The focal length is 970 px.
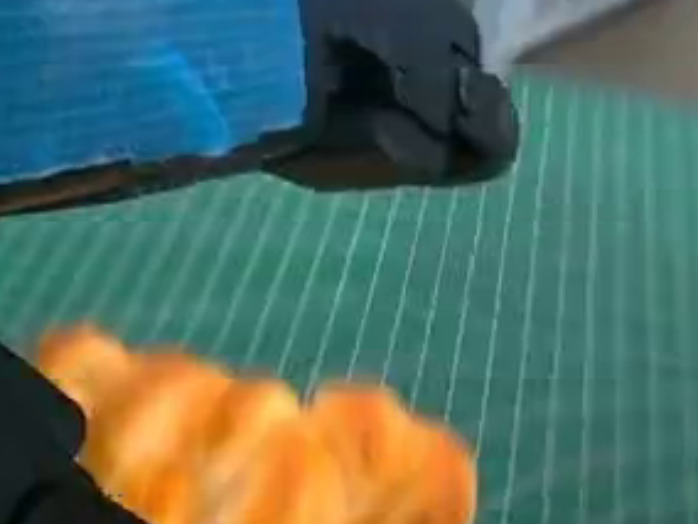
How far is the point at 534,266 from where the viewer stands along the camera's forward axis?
0.31m

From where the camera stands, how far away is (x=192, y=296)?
28.6 cm

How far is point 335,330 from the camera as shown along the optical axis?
281mm

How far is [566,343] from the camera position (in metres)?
0.29

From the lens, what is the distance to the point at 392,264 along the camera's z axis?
304 millimetres

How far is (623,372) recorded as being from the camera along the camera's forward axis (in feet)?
0.92

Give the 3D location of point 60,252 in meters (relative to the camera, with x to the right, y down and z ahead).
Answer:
(-0.089, -0.003, 0.294)

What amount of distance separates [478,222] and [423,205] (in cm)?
1.9

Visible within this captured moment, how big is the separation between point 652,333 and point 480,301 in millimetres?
52

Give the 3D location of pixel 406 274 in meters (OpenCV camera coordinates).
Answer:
(0.018, 0.004, 0.302)

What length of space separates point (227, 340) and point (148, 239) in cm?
4.9

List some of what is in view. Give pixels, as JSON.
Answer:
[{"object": "bread", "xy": [278, 503]}]

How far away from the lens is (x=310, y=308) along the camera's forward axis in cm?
28.7

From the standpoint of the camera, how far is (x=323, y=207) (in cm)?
32.0
